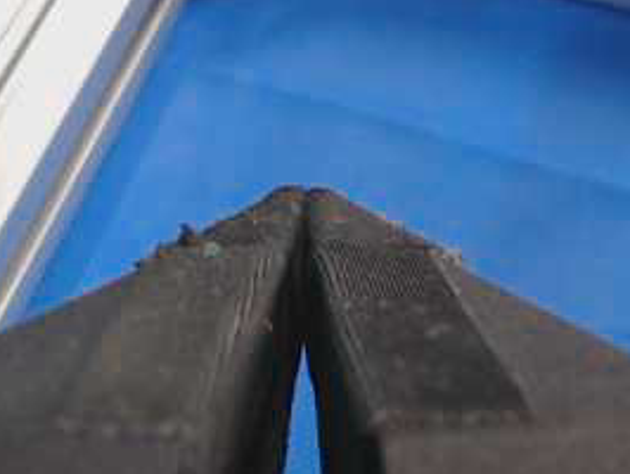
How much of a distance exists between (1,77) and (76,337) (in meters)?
0.150

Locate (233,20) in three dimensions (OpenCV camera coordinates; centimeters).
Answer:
(-1.5, -4.1, 28.2)

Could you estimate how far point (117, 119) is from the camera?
0.258 meters

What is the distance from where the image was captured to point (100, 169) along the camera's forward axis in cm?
25.4

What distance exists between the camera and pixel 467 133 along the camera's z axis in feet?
0.879

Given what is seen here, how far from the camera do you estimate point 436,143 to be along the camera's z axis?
266 mm

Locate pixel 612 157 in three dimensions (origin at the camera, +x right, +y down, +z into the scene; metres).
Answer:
(0.052, -0.014, 0.267)

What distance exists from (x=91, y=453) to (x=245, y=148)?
193 mm

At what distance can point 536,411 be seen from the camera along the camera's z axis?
7.6 cm

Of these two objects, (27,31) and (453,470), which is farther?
(27,31)

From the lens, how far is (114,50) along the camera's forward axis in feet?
0.804

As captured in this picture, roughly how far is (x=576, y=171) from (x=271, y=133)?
54 mm

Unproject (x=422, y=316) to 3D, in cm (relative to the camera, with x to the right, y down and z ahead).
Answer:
(0.7, 0.5, 9.6)

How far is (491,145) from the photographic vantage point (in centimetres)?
26.6

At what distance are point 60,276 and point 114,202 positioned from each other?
0.018m

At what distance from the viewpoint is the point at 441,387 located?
0.264 feet

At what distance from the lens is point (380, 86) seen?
0.274 meters

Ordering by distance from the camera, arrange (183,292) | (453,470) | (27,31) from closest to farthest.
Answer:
(453,470), (183,292), (27,31)

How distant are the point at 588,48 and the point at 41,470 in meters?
0.228

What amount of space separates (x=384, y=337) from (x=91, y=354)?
1.8 cm

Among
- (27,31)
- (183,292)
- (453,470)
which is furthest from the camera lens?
(27,31)

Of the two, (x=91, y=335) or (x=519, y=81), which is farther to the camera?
(x=519, y=81)
